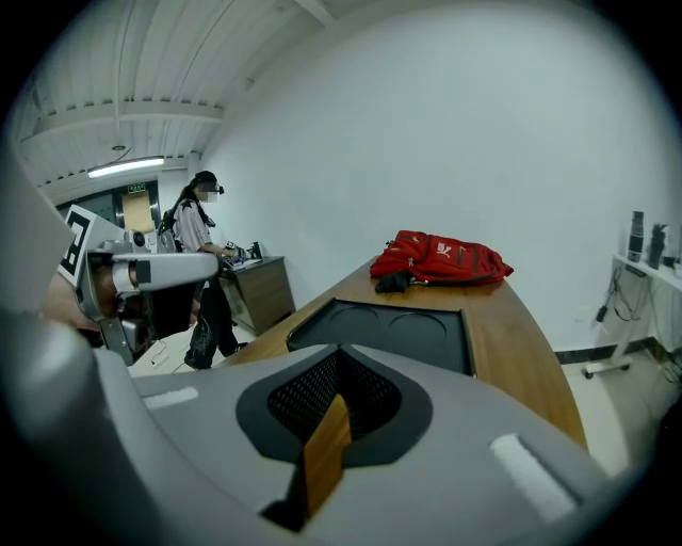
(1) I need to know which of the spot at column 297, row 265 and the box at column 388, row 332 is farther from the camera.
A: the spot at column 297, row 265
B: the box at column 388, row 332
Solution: A
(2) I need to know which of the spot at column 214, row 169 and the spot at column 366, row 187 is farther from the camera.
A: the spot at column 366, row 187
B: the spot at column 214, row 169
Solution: B
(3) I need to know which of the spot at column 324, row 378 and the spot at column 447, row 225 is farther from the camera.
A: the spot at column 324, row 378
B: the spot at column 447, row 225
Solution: B
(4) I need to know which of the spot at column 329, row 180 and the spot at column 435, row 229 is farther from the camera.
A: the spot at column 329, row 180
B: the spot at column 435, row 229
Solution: A
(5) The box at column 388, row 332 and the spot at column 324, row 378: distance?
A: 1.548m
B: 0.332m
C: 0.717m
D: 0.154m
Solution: D
